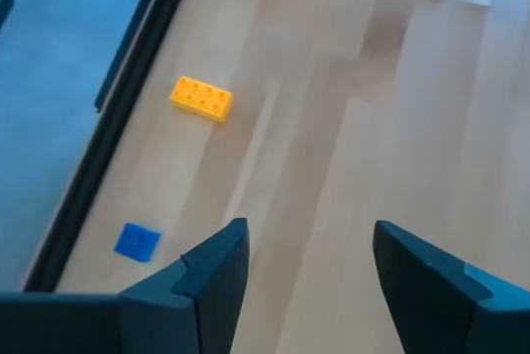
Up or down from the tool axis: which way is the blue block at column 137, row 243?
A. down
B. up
A
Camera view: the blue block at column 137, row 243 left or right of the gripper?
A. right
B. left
B
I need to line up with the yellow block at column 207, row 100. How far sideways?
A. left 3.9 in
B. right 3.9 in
A
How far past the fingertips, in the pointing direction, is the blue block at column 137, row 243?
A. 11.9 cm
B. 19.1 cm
B
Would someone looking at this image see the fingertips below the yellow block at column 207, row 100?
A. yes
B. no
A
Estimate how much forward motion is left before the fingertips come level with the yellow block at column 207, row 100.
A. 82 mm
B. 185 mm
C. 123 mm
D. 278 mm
D
